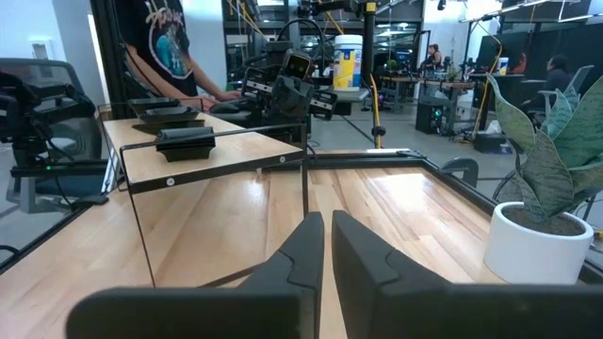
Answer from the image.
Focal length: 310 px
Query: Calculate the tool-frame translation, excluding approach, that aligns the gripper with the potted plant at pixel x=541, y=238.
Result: Right: 25.4 cm; down: 12.9 cm
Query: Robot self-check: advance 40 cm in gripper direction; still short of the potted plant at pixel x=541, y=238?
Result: No
